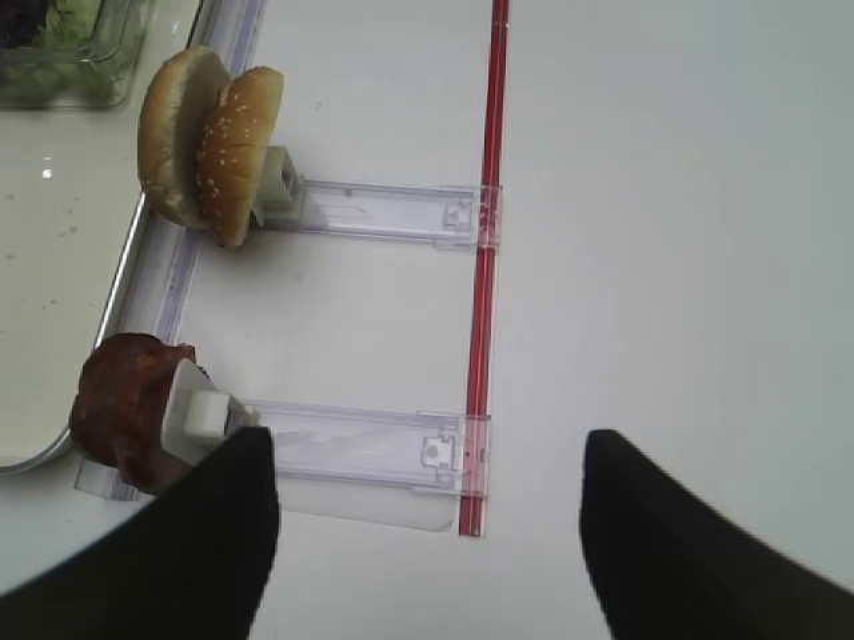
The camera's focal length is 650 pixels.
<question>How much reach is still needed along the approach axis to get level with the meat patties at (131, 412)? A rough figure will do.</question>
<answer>Estimated 13 cm.</answer>
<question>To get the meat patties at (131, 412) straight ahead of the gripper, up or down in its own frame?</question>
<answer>Move the gripper down.</answer>
